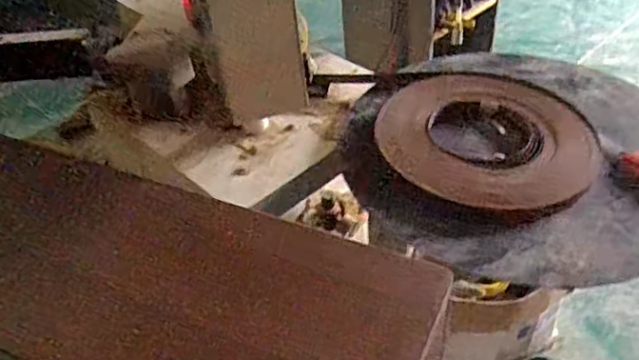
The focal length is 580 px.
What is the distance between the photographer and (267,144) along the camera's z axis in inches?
39.74

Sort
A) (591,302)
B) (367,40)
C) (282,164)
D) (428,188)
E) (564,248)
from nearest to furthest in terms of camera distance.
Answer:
1. (564,248)
2. (428,188)
3. (282,164)
4. (367,40)
5. (591,302)

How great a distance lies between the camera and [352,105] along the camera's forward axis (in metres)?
1.07

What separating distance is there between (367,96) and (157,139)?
0.40 m

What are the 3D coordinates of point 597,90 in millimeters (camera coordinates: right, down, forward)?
(511, -165, 1065)

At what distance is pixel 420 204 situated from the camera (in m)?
0.85

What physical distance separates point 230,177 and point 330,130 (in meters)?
0.20

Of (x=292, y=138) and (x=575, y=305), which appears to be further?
(x=575, y=305)

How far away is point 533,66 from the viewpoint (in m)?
1.16

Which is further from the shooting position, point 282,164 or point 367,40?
point 367,40

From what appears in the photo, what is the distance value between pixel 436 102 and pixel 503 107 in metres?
0.11

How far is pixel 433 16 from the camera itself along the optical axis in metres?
1.42

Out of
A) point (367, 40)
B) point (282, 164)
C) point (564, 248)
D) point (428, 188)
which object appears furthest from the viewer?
point (367, 40)

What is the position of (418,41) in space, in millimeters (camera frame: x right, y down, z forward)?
(249, -347, 1454)

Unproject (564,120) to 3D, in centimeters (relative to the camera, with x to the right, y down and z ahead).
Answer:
(40.8, -9.9, 96.5)

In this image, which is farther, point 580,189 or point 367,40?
point 367,40

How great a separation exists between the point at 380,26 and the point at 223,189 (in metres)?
0.74

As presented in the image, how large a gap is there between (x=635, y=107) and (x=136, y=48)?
945 mm

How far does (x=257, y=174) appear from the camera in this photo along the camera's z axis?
0.96m

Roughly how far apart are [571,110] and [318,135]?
0.43 metres

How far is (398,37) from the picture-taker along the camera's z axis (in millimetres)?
1468

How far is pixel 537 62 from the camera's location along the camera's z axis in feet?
3.85

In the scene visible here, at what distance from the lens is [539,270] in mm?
766
